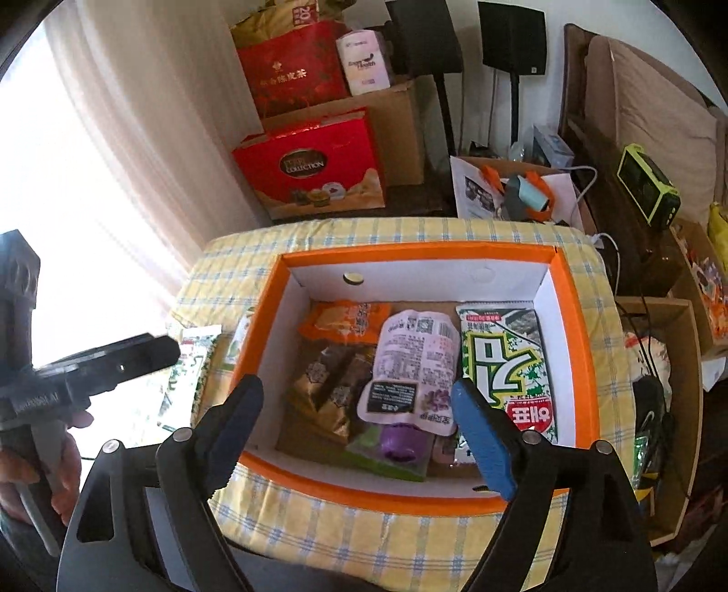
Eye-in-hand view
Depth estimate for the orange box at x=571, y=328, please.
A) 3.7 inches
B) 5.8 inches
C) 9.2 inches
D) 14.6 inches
B) 5.8 inches
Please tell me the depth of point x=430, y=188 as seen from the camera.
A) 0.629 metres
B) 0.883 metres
A) 0.629 metres
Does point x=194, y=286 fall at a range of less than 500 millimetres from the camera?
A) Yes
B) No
A) Yes
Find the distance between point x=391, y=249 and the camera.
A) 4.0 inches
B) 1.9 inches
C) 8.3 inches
C) 8.3 inches
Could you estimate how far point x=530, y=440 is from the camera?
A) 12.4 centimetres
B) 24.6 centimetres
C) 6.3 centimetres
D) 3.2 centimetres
C) 6.3 centimetres
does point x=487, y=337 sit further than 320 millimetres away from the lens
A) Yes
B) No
B) No
